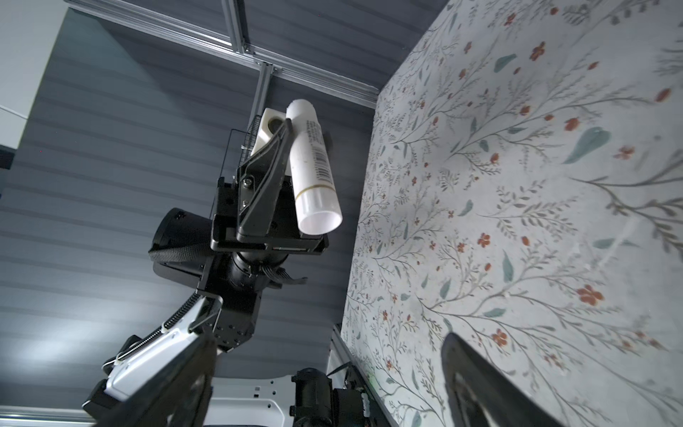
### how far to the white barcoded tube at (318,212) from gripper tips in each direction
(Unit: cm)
Left by 0.4 centimeters, up by 2.8 centimeters, forward by 5.3 centimeters

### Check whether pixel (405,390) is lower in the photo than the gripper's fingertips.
Yes

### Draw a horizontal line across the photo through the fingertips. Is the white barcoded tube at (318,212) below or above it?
Above

